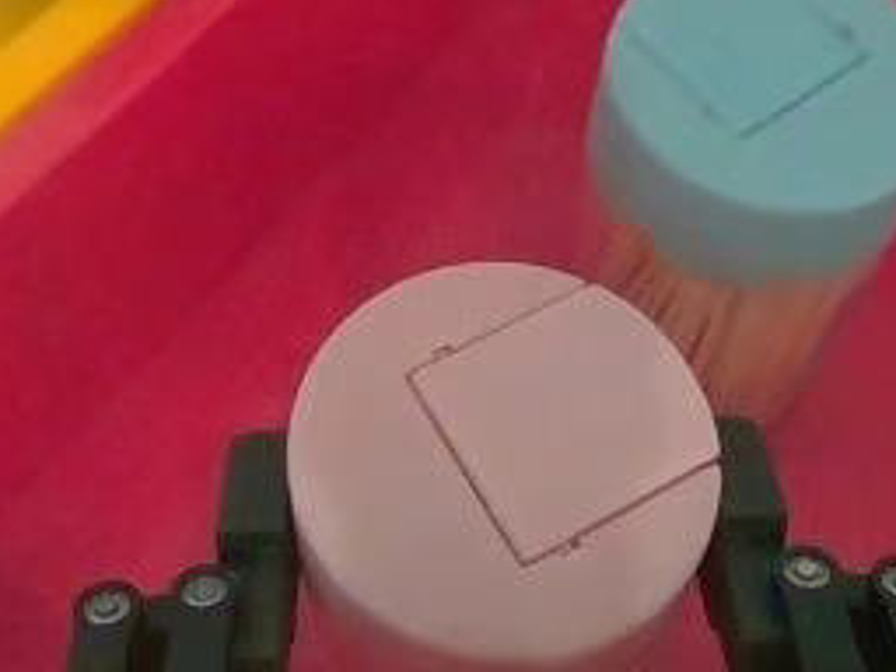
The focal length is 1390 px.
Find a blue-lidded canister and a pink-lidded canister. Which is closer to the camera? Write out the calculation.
Blue-lidded canister: pixel (771, 110), depth ≈ 19.2 cm
Pink-lidded canister: pixel (502, 463), depth ≈ 15.7 cm
Comparison: 15.7 < 19.2
Closer: pink-lidded canister
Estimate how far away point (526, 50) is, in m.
0.305
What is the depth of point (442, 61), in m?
0.300
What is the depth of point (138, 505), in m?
0.240
